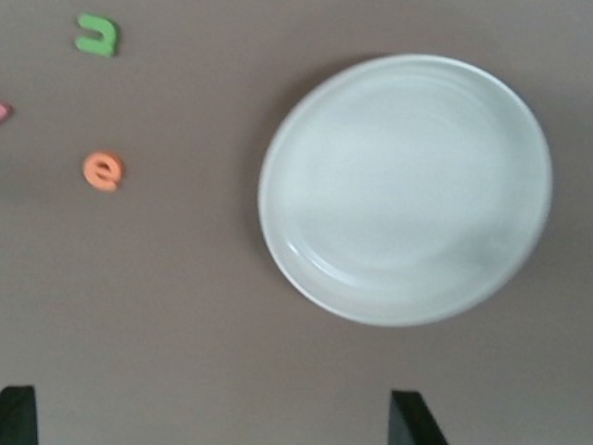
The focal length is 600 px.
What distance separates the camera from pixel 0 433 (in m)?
0.128

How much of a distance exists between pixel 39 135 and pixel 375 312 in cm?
27.6

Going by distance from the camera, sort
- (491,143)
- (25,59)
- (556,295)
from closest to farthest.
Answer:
1. (25,59)
2. (491,143)
3. (556,295)

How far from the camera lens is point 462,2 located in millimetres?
386

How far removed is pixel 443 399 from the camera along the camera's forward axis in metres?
0.519

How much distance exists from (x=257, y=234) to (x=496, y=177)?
0.175m

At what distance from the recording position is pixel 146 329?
47.6cm

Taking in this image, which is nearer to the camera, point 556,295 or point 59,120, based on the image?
point 59,120

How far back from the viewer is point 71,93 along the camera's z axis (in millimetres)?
395

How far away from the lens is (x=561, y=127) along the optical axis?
426 millimetres

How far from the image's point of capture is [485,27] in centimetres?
39.4

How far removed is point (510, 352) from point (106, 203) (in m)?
0.341

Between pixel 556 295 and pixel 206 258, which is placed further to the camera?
pixel 556 295

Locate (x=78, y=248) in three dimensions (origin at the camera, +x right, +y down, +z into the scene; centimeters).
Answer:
(-16.5, 2.0, 44.3)

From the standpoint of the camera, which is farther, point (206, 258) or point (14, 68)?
point (206, 258)

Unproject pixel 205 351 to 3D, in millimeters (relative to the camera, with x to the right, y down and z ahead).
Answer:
(-74, 103, 487)

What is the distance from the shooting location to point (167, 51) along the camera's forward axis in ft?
1.270

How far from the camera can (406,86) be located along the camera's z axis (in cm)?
39.6

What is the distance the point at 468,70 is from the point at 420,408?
0.957ft

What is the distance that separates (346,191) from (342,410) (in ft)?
0.658

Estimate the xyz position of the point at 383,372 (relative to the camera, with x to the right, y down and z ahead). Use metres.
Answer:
(0.070, 0.122, 0.505)

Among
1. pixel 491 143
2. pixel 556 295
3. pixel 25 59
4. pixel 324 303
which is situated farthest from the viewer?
pixel 556 295

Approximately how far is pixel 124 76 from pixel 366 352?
0.285 m
